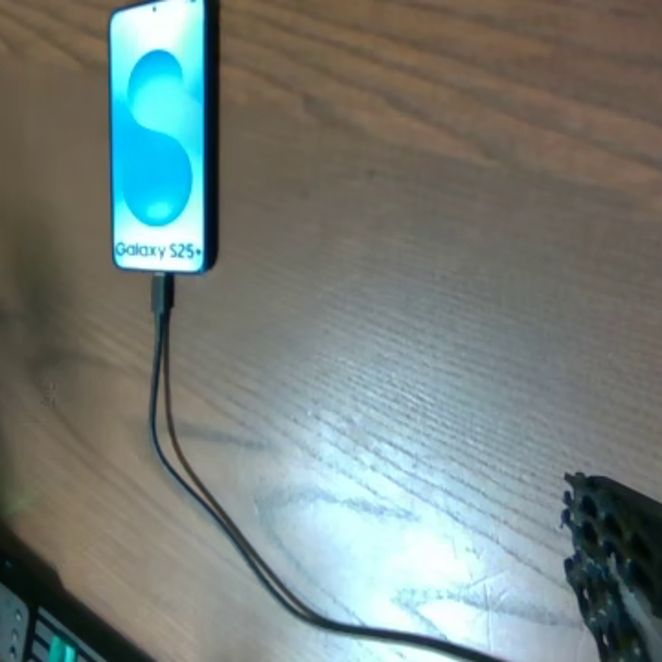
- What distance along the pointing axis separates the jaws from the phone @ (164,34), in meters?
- 0.31 m.
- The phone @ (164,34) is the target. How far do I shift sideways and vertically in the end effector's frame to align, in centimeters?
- Left 5 cm, then up 8 cm.
